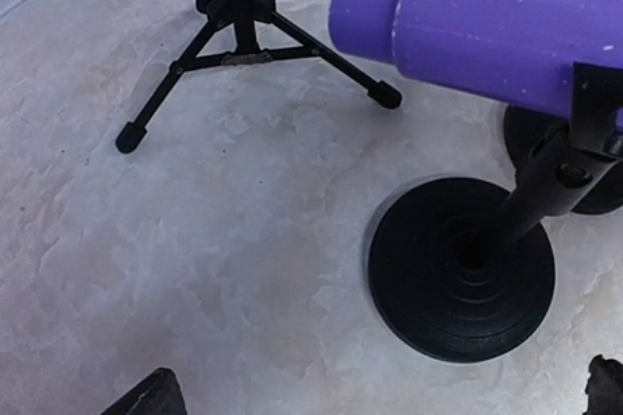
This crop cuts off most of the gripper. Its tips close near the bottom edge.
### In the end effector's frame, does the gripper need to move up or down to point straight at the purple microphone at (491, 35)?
up

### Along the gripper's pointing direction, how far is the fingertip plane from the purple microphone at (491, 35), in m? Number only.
0.038

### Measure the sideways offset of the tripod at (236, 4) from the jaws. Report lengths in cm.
8.6 left

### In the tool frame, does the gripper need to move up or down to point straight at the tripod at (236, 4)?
up

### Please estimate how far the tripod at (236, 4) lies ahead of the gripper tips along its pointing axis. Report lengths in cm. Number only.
21.8

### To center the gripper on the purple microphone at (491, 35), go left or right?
right

